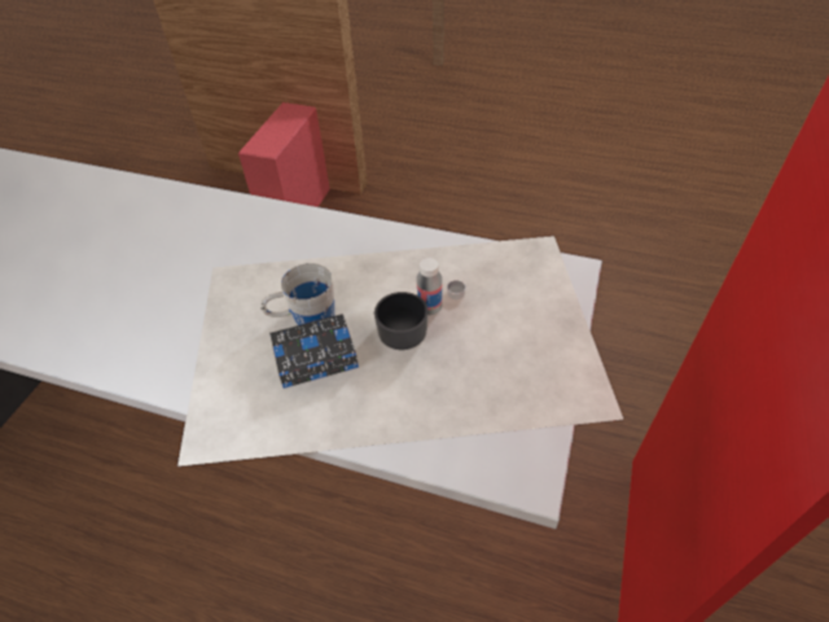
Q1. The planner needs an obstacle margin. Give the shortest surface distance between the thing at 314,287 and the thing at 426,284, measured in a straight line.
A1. around 13.7 centimeters

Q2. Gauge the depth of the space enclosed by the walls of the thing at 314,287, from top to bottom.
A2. around 7.7 centimeters

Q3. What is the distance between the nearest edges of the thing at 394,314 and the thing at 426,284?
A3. around 0.7 centimeters

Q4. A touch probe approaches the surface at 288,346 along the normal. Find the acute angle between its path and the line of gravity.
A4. around 0 deg

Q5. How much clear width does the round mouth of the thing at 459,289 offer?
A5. around 3.1 centimeters

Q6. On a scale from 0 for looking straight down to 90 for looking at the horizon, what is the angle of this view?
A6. around 41 deg

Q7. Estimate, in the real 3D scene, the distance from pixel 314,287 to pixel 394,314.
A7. around 15.0 centimeters

